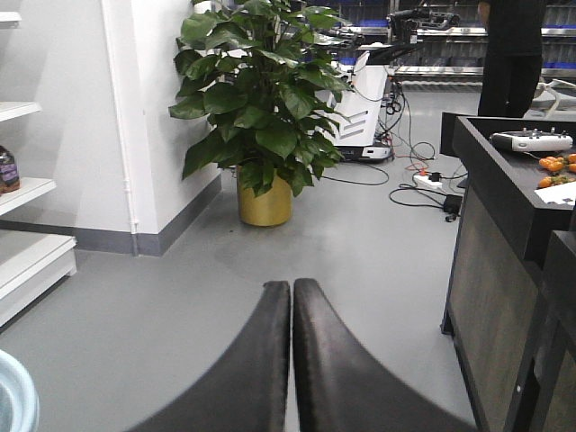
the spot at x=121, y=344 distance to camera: 1.55m.
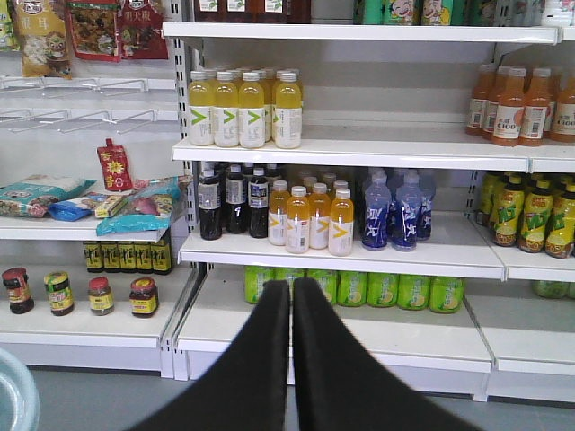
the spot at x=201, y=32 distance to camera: 1.03m.
